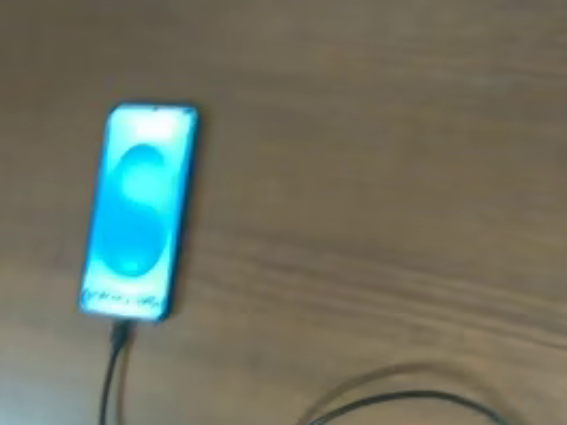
How far does the phone lie from the point of view of this shot (inches)? Roughly is fine. Format: JSON
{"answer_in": 21}
What would a ruler say the phone is, lengthwise (inches)? Roughly is fine. Format: JSON
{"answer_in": 6}
